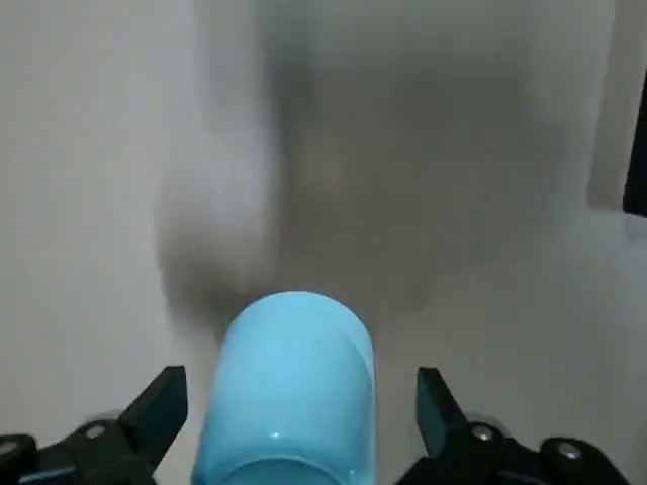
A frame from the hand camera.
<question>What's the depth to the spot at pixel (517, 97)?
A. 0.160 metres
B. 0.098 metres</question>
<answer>A</answer>
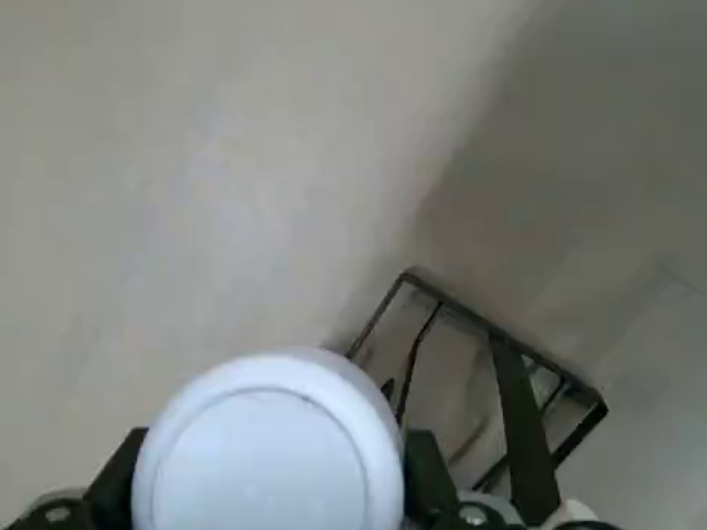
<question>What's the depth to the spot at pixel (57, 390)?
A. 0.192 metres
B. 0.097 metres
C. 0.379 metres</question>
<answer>C</answer>
